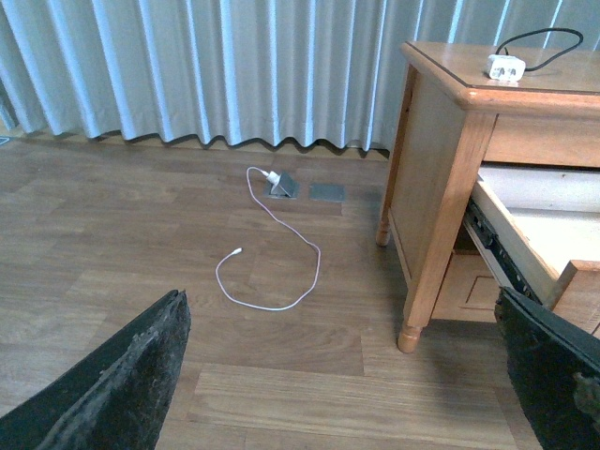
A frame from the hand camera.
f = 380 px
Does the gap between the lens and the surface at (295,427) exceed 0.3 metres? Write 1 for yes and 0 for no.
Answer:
1
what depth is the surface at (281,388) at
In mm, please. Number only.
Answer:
669
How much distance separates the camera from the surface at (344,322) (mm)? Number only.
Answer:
808
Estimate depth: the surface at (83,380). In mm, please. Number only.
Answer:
66
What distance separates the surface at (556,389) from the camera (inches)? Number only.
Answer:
3.0
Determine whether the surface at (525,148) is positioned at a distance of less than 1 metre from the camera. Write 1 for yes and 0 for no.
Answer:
1
